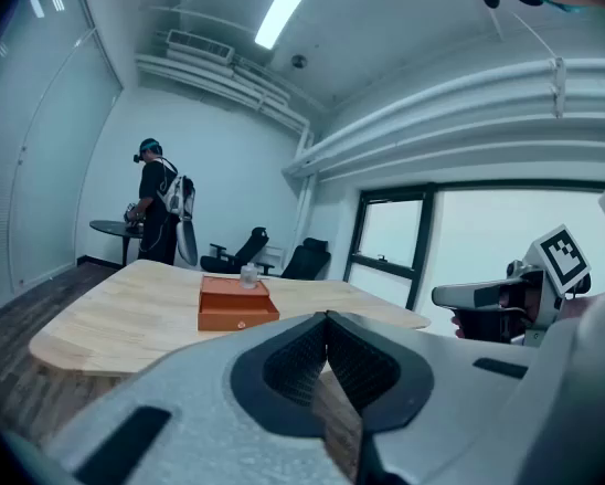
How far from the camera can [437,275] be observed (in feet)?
3.89

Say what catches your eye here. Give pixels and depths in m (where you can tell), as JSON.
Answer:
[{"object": "box", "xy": [235, 304], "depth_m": 0.559}, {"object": "person", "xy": [160, 212]}]

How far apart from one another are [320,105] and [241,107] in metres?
1.24

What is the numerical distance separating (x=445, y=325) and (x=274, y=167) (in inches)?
114.54

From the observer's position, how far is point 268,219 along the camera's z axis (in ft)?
8.46

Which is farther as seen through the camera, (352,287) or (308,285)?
(352,287)

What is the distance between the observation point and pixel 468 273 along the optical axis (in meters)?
0.95

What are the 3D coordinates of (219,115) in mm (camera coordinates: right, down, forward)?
(-1271, -1829, 1957)

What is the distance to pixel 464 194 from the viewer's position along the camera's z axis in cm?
102.5

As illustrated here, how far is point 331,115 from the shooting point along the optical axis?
2309 millimetres

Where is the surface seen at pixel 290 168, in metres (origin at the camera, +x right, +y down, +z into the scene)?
(-0.189, -1.122, 2.396)

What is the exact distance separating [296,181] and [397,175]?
174.6cm

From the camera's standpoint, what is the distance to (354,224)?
6.720ft

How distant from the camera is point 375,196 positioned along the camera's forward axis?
186.3 cm

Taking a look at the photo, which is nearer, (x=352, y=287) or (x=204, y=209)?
(x=352, y=287)

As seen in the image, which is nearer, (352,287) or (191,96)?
(352,287)

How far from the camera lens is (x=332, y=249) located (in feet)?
6.54

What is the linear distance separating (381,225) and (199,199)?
2.36 m
